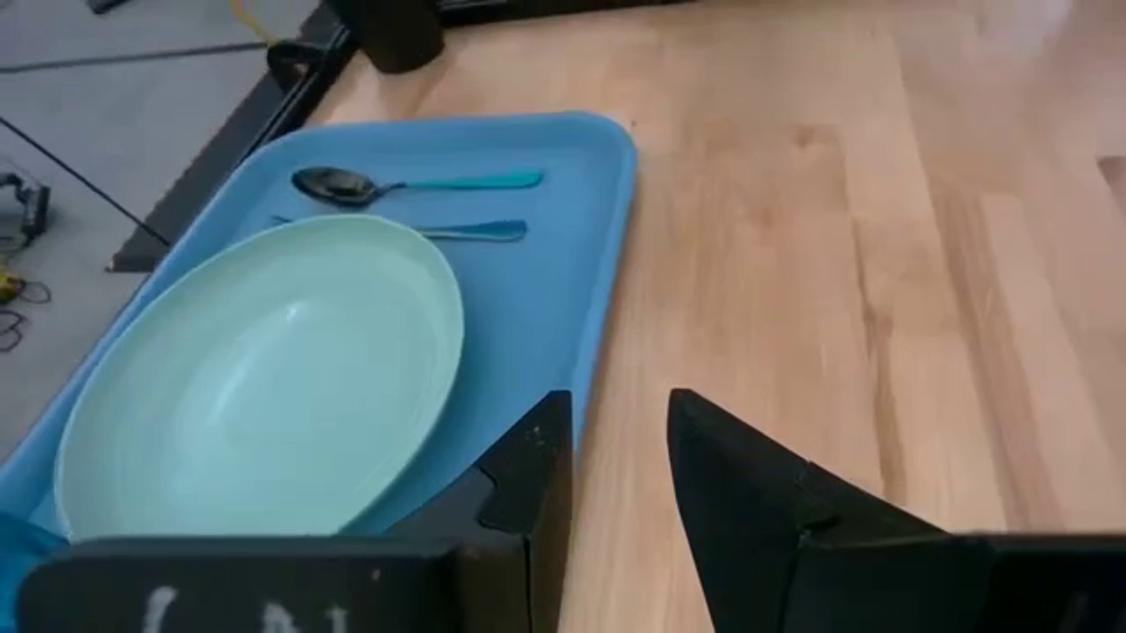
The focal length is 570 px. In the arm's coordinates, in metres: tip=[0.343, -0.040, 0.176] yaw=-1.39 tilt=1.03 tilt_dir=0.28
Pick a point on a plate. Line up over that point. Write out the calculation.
Plate: pixel (255, 414)
Going straight down, the gripper lands at: (661, 617)
Offset right in the picture ≈ -0.245 m
Offset up in the picture ≈ 0.125 m
Picture right, in the arm's axes = (cos(yaw), sin(yaw)) = (cos(-1.39), sin(-1.39)) = (0.180, -0.984)
Picture up, in the arm's axes = (-sin(yaw), cos(yaw)) = (0.984, 0.180)
Move = offset right × picture right + offset up × picture up = -0.245 × (0.180, -0.984) + 0.125 × (0.984, 0.180) = (0.079, 0.264) m
Target = tip + move = (0.343, -0.040) + (0.079, 0.264) = (0.422, 0.224) m
Length of the move = √(0.079² + 0.264²) = 0.276 m
Already lined up (within 0.02 m)? 0.276 ≥ 0.02, so no
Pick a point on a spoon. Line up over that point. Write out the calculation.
Spoon: pixel (335, 185)
Going straight down, the gripper lands at: (661, 617)
Offset right in the picture ≈ -0.236 m
Offset up in the picture ≈ 0.329 m
Picture right, in the arm's axes = (cos(yaw), sin(yaw)) = (cos(-1.39), sin(-1.39)) = (0.180, -0.984)
Picture up, in the arm's axes = (-sin(yaw), cos(yaw)) = (0.984, 0.180)
Move = offset right × picture right + offset up × picture up = -0.236 × (0.180, -0.984) + 0.329 × (0.984, 0.180) = (0.281, 0.291) m
Target = tip + move = (0.343, -0.040) + (0.281, 0.291) = (0.624, 0.251) m
Length of the move = √(0.281² + 0.291²) = 0.405 m
Already lined up (within 0.02 m)? 0.405 ≥ 0.02, so no
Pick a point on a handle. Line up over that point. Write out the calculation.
Handle: pixel (525, 178)
Going straight down, the gripper lands at: (661, 617)
Offset right in the picture ≈ -0.074 m
Offset up in the picture ≈ 0.307 m
Picture right, in the arm's axes = (cos(yaw), sin(yaw)) = (cos(-1.39), sin(-1.39)) = (0.180, -0.984)
Picture up, in the arm's axes = (-sin(yaw), cos(yaw)) = (0.984, 0.180)
Move = offset right × picture right + offset up × picture up = -0.074 × (0.180, -0.984) + 0.307 × (0.984, 0.180) = (0.289, 0.128) m
Target = tip + move = (0.343, -0.040) + (0.289, 0.128) = (0.632, 0.088) m
Length of the move = √(0.289² + 0.128²) = 0.316 m
Already lined up (within 0.02 m)? 0.316 ≥ 0.02, so no
